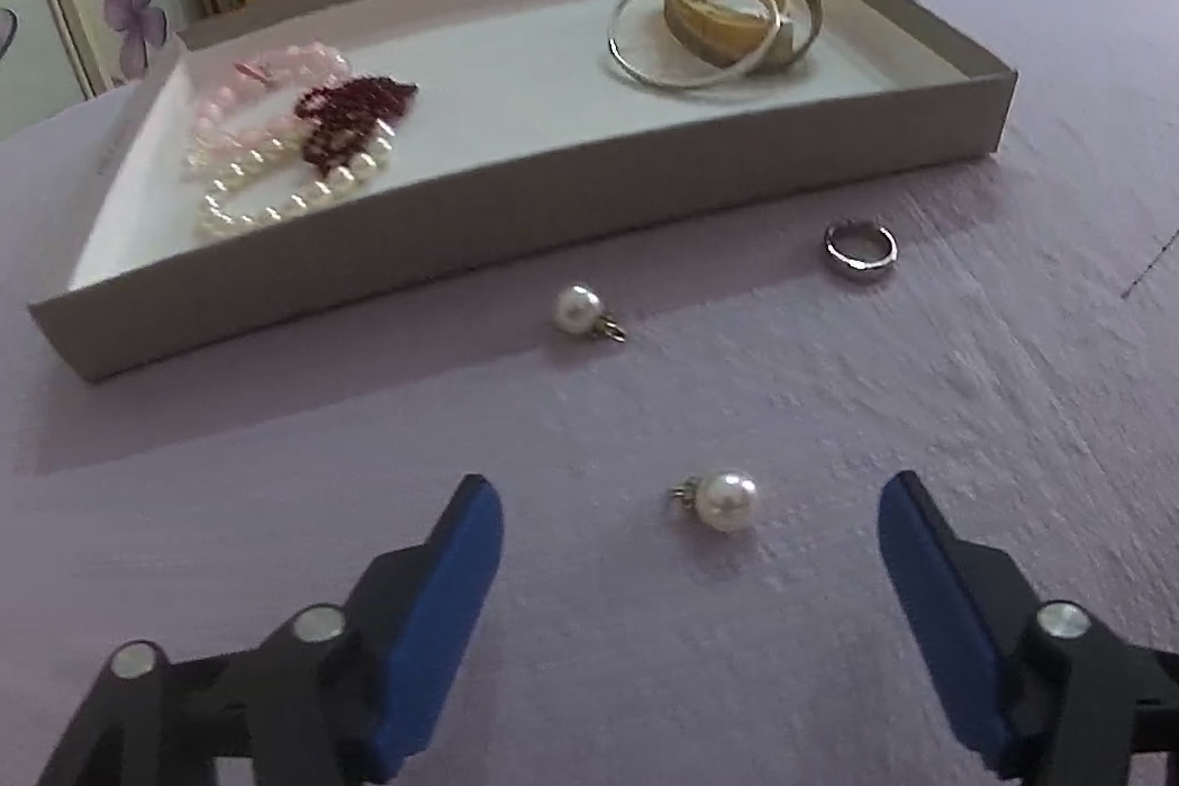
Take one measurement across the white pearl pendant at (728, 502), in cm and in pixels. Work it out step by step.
Actual span: about 1.5 cm
Opposite edges: (687, 512), (759, 495)
Span in pixels = sqrt((759 - 687)^2 + (512 - 495)^2) = 74 px
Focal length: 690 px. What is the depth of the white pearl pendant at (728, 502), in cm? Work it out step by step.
Distance from the camera = focal length * actual span / span in pixels = 690 * 1.5 / 74 = 14.0 cm
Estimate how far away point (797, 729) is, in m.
0.110
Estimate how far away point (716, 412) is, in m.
0.158
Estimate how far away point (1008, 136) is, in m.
0.246
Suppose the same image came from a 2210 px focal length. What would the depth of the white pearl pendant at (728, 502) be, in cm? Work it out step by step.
Distance from the camera = focal length * actual span / span in pixels = 2210 * 1.5 / 74 = 44.8 cm
